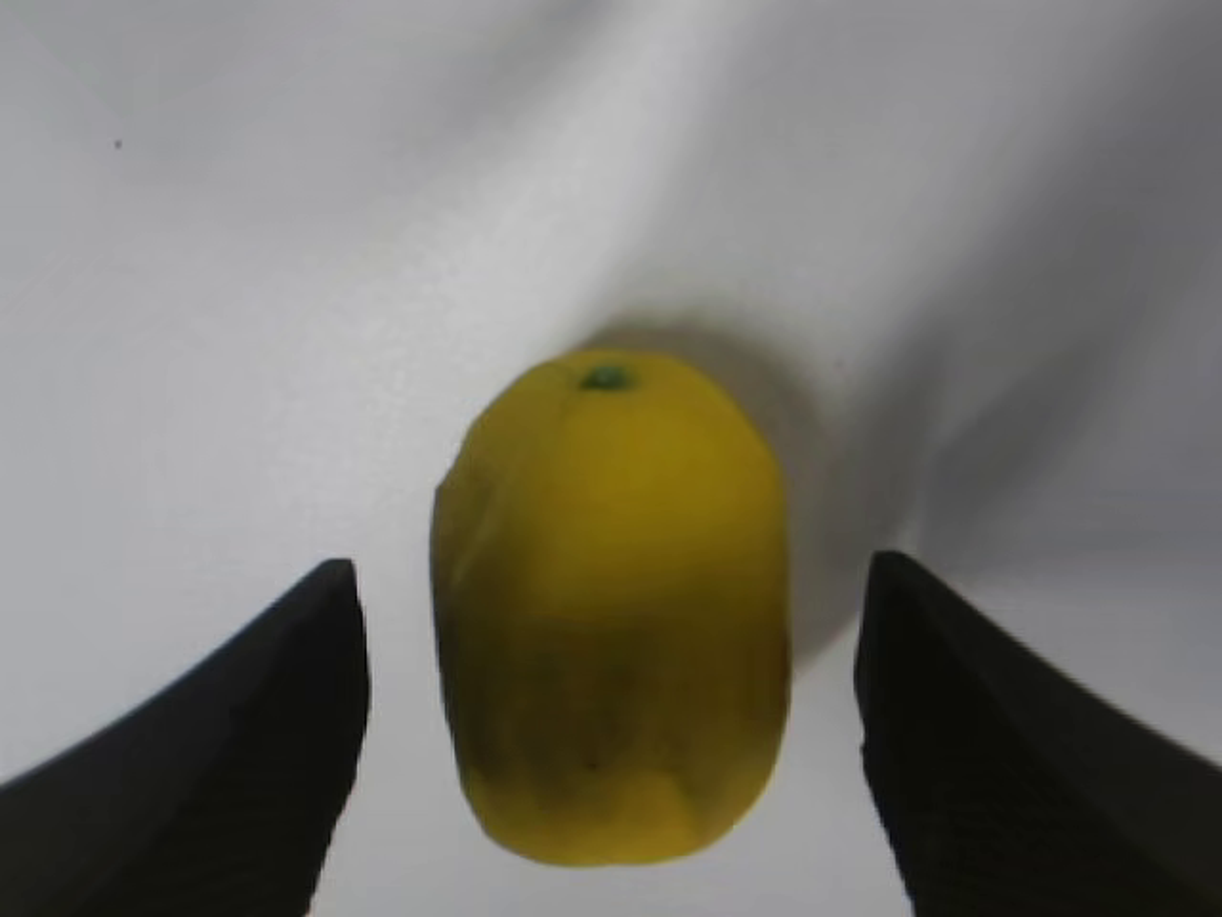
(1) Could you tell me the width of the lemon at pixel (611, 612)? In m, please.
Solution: 0.042
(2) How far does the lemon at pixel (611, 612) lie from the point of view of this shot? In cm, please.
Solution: 9.9
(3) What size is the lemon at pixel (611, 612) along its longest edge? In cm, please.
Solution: 6.2
